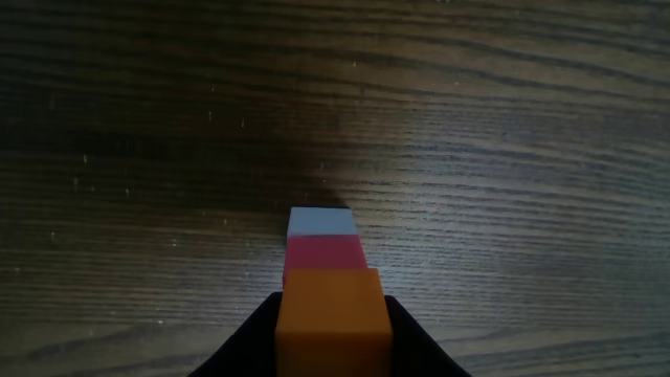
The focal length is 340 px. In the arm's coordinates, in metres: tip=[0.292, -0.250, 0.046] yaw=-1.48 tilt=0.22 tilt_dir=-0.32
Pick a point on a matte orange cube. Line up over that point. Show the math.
Matte orange cube: pixel (333, 334)
Where the gripper would land: (329, 314)
Gap right in the picture ≈ -0.001 m
Gap up in the picture ≈ 0.010 m, after correcting for the viewing angle (in raw pixels, the point is below the landing spot)
Picture right, in the arm's axes = (cos(yaw), sin(yaw)) = (cos(-1.48), sin(-1.48)) = (0.091, -0.996)
Picture up, in the arm's axes = (-sin(yaw), cos(yaw)) = (0.996, 0.091)
Move = gap right · picture right + gap up · picture up = -0.001 · (0.091, -0.996) + 0.010 · (0.996, 0.091) = (0.010, 0.002) m
Goal = tip + move = (0.292, -0.250) + (0.010, 0.002) = (0.302, -0.248) m
Distance to move = √(0.010² + 0.002²) = 0.010 m
Lined up before moving (within 0.02 m)? 0.010 < 0.02, so yes
